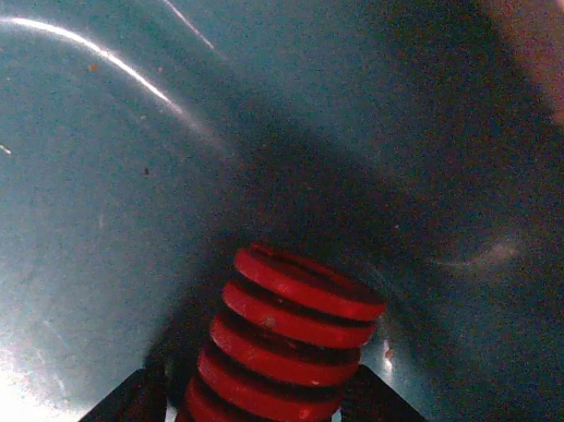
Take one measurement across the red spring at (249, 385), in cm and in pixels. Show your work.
True size ≈ 2.7 cm
Endpoints: (197, 366), (330, 416)
Size in pixels = sqrt((330 - 197)^2 + (416 - 366)^2) = 142 px
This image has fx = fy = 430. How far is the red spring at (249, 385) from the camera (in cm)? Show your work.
Depth = focal length * true size / size in pixels = 430 * 2.7 / 142 = 8.2 cm
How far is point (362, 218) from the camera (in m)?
0.088
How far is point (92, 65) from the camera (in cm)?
7.7
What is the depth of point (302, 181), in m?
0.086
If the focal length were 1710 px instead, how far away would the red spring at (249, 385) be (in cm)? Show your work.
Depth = focal length * true size / size in pixels = 1710 * 2.7 / 142 = 32.5 cm
